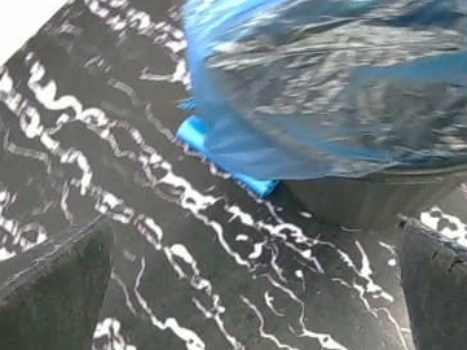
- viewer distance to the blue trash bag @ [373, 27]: 27.0 cm.
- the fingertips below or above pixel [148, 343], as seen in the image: Above.
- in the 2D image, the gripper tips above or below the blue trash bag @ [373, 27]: Below.
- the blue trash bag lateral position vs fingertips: Right by 6.3 cm.
